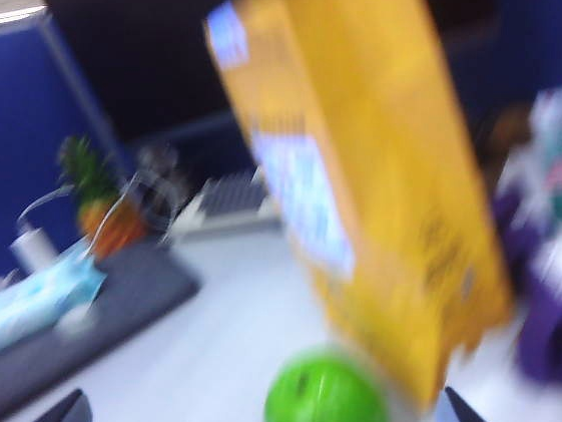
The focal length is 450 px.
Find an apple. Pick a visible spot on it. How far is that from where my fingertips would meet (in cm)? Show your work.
Where the fingertips would meet: at (263, 395), depth ~ 9.6 cm
Apple: at (326, 409), depth ~ 27.7 cm
Forward = object depth - fingertip depth = 27.7 - 9.6 = 18.1 cm
Right of the fingertips ~ 2.1 cm
Down from the fingertips ~ 7.9 cm
Distance = sqrt(forward**2 + right**2 + down**2) = sqrt(18.1**2 + 2.1**2 + 7.9**2) = 19.9 cm
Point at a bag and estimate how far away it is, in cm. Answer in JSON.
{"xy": [382, 179], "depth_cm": 27.3}
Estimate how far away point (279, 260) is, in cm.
61.6
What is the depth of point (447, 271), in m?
0.301
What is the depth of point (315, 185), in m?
0.293
